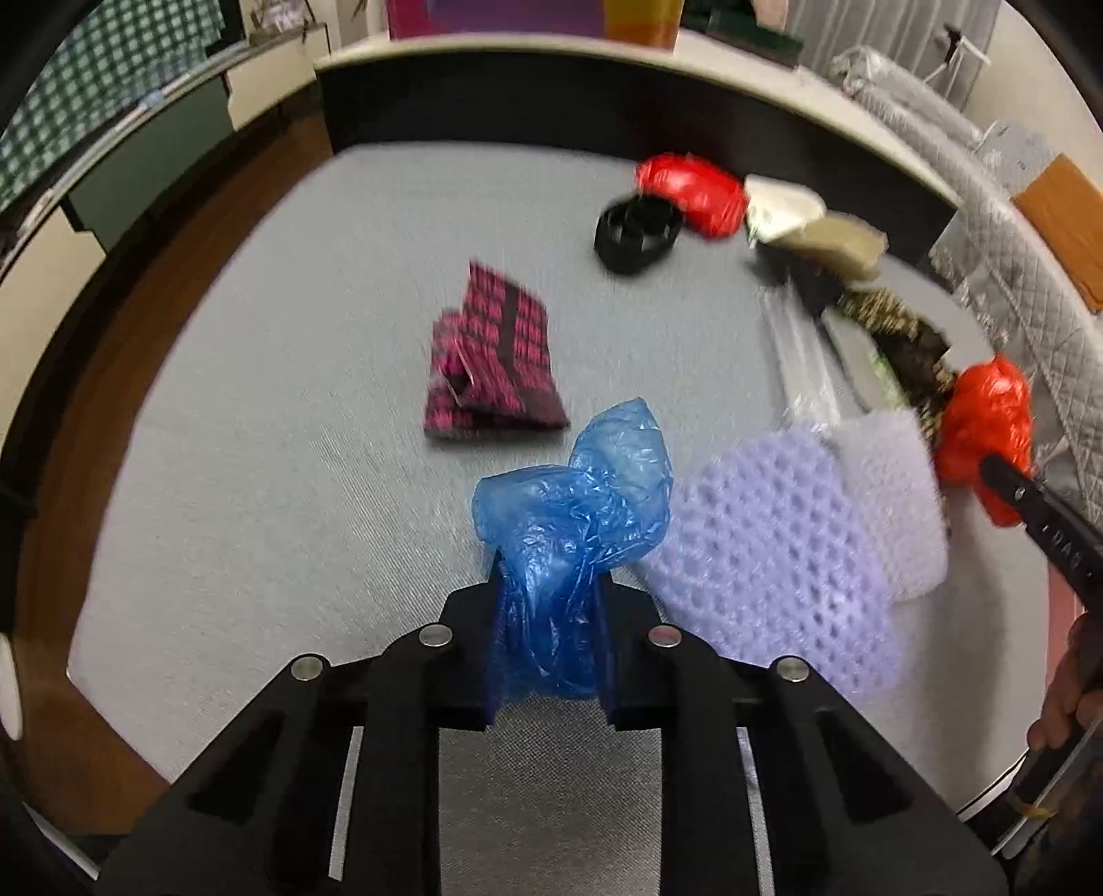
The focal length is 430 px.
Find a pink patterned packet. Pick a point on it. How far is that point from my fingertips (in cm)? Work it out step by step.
Where the fingertips would meet: pixel (551, 560), depth ~ 13.1 cm
Pink patterned packet: pixel (489, 359), depth ~ 15.8 cm
Forward = object depth - fingertip depth = 15.8 - 13.1 = 2.7 cm
Right of the fingertips ~ -2.4 cm
Down from the fingertips ~ -6.9 cm
Distance = sqrt(forward**2 + right**2 + down**2) = sqrt(2.7**2 + (-2.4)**2 + (-6.9)**2) = 7.8 cm
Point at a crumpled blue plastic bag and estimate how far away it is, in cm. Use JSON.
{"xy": [579, 510], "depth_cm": 10.8}
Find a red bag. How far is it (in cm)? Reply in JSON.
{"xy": [693, 189], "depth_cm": 23.0}
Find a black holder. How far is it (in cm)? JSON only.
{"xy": [637, 230], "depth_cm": 20.5}
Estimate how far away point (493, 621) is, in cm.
8.4
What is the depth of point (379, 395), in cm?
17.4
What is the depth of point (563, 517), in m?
0.11
